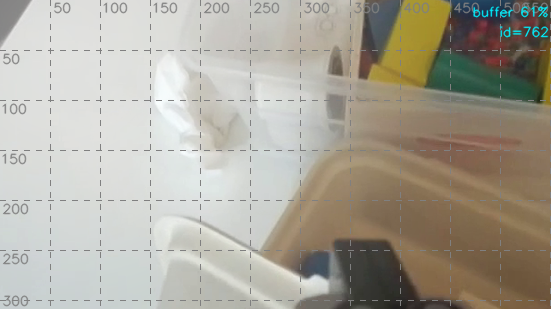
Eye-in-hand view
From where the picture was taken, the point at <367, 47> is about 409 millimetres away.
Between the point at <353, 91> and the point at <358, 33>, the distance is 101 millimetres.
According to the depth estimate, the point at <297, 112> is 349 millimetres from the camera.
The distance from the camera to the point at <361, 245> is 169 millimetres.
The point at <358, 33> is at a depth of 392 millimetres.
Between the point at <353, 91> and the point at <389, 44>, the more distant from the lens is the point at <389, 44>.
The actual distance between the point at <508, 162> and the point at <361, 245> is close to 204 millimetres.
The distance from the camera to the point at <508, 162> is 347 millimetres.
